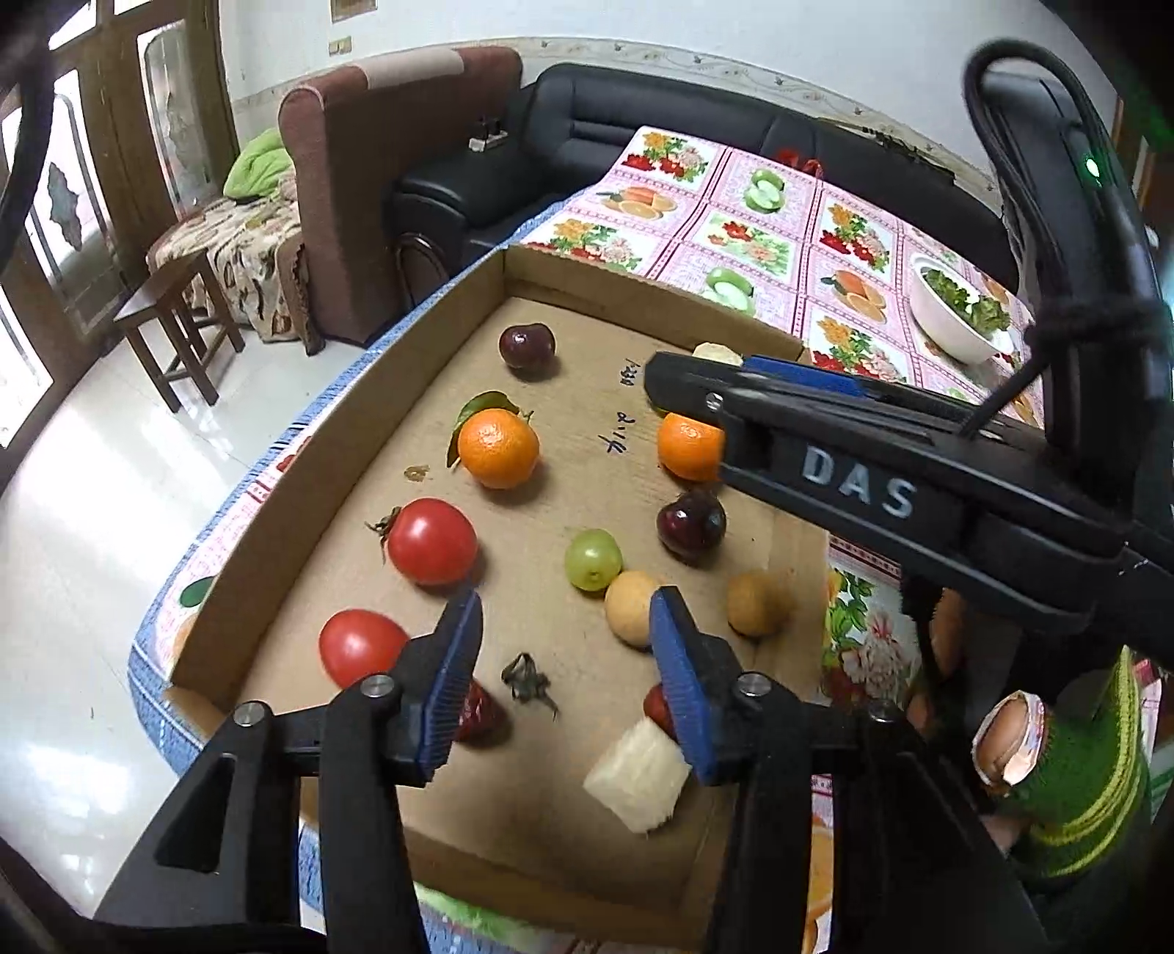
### For my lab report, what is the width of the small round green grape-like fruit @ <593, 561> in cm? No need to be exact. Tell me briefly.
Somewhere near 2 cm.

### camera to the pale yellowish round fruit @ <629, 594> distance pls
(Unit: cm) No need to be exact. Tell me briefly.
Maybe 15 cm.

### From where this photo was taken, how far away is the shallow brown cardboard tray @ <507, 833> in cm? No need to be exact. Tell me briefly.
Looks like 12 cm.

### Give an estimate of the distance between the shallow brown cardboard tray @ <507, 833> and the pale yellowish round fruit @ <629, 594>. (Unit: cm) No need to be exact. Tell me briefly.
Approximately 10 cm.

